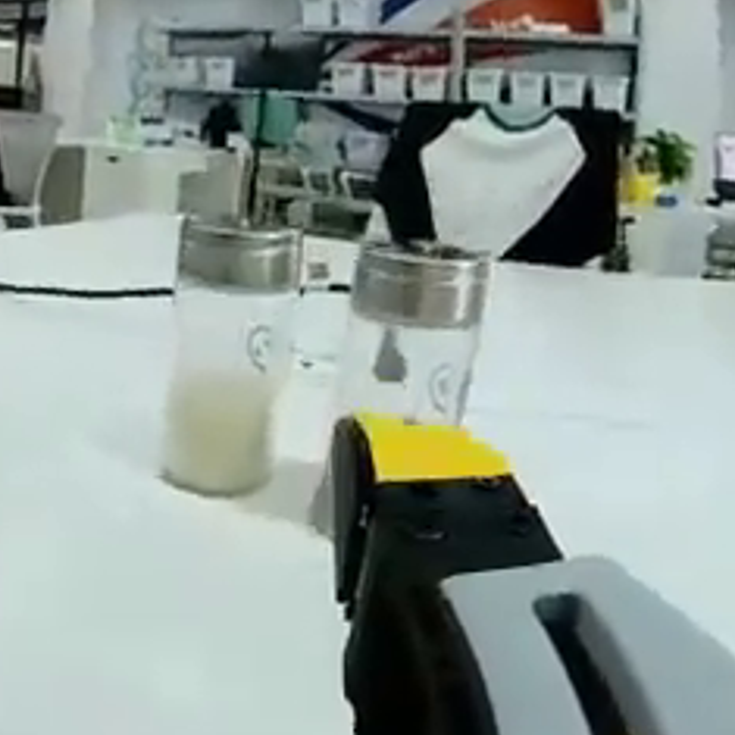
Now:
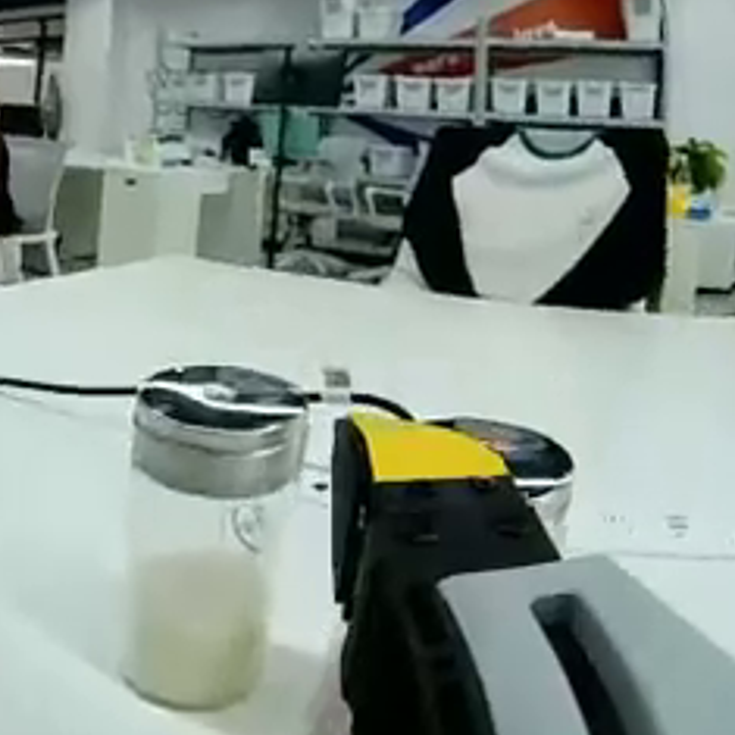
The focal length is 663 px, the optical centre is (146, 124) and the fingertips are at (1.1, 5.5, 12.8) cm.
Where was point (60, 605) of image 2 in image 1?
[95, 432]
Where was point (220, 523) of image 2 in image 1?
[239, 349]
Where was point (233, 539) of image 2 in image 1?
[248, 362]
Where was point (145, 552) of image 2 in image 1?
[178, 369]
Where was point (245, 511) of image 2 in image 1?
[257, 339]
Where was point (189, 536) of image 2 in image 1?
[214, 358]
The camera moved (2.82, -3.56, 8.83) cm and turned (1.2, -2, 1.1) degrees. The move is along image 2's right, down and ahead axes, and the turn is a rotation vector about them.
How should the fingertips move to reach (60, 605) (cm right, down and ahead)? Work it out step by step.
Match in image 1: (95, 432)
Lens distortion: too large to triangulate
Estimated depth ≈ 22.4 cm
Right of the camera ≈ -3.6 cm
Down from the camera ≈ 20.3 cm
Offset = (right, down, depth) - fingertips = (-3.6, 20.3, 22.4) - (1.1, 5.5, 12.8) = (-4.7, 14.8, 9.6) cm
Between the fingers? no
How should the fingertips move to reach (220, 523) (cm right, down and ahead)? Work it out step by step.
Match in image 1: (239, 349)
Lens distortion: too large to triangulate
Estimated depth ≈ 16.5 cm
Right of the camera ≈ 2.1 cm
Down from the camera ≈ 11.5 cm
Offset = (right, down, depth) - fingertips = (2.1, 11.5, 16.5) - (1.1, 5.5, 12.8) = (1.0, 6.0, 3.7) cm
Between the fingers? no
